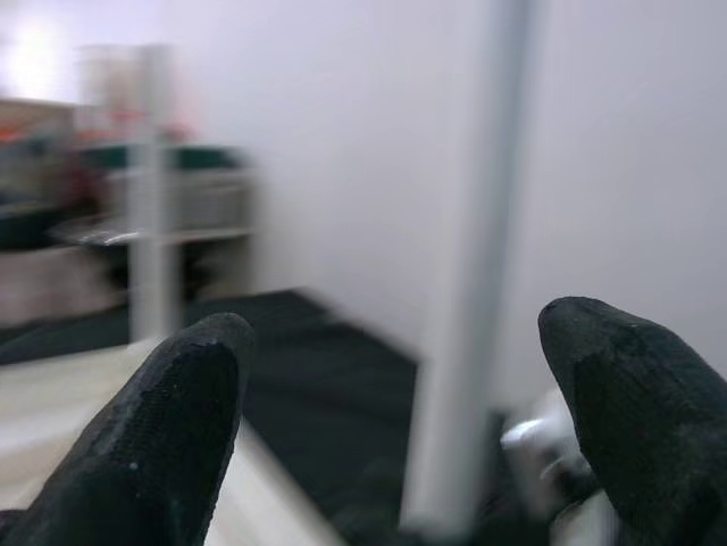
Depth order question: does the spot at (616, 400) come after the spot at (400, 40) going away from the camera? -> nope
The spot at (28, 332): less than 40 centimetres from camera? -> nope
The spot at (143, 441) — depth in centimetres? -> 6.1
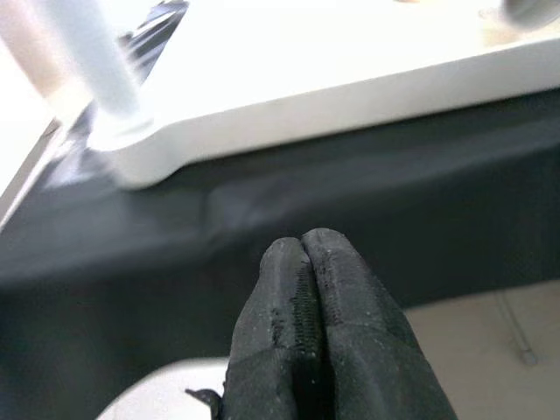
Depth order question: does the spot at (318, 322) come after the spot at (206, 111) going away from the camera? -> nope
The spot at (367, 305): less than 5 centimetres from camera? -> nope
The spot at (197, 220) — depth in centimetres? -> 23.0
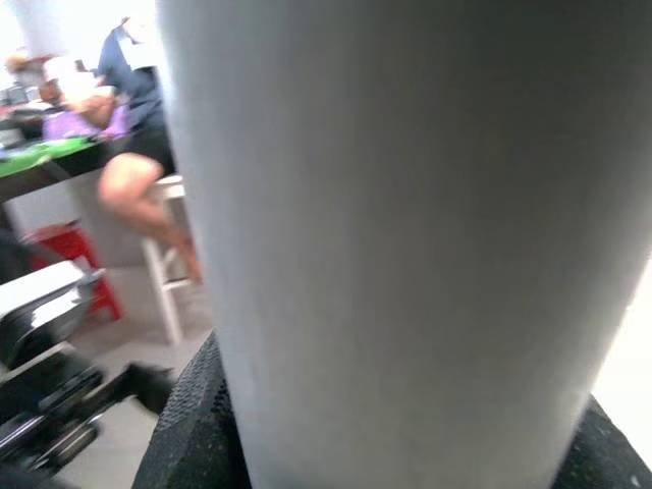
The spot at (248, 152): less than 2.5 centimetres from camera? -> nope
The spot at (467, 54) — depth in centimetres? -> 3.9
